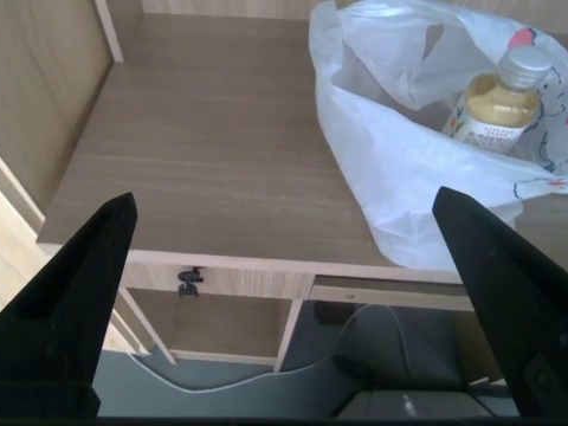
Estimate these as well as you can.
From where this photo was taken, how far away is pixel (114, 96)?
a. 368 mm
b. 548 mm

b

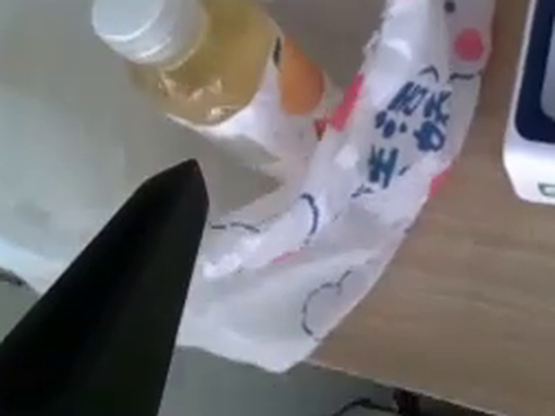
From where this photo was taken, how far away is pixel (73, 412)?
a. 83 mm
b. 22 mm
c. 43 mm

a

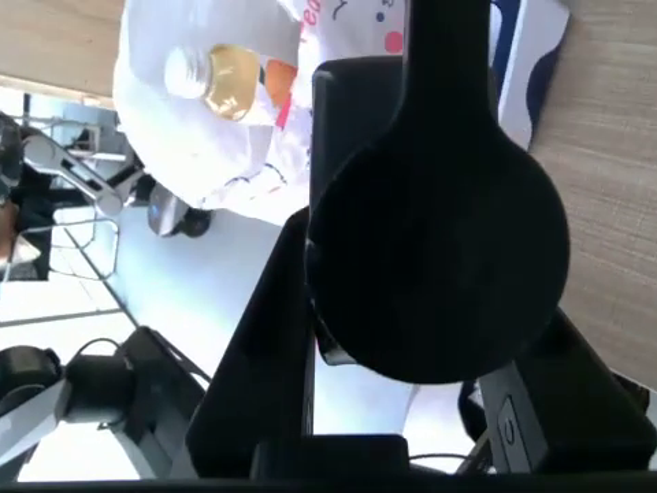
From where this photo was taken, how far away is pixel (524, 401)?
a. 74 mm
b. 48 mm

a

